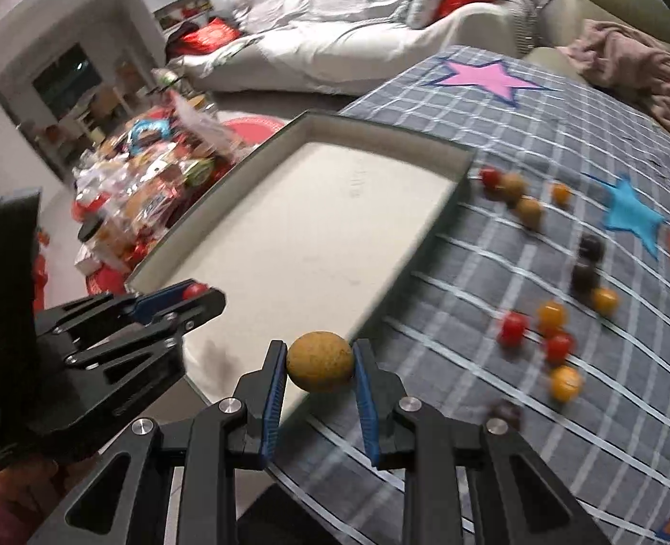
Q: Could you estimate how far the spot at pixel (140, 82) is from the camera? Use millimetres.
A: Somewhere near 3431 millimetres.
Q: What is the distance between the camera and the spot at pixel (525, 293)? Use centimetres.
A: Approximately 18.6 centimetres.
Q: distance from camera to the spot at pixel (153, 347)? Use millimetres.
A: Estimated at 113 millimetres.
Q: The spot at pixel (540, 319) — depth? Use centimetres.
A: Around 16.3 centimetres.
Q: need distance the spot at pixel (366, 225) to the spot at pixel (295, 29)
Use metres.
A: Close to 1.817 metres.
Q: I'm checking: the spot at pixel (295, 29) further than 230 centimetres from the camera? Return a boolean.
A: False
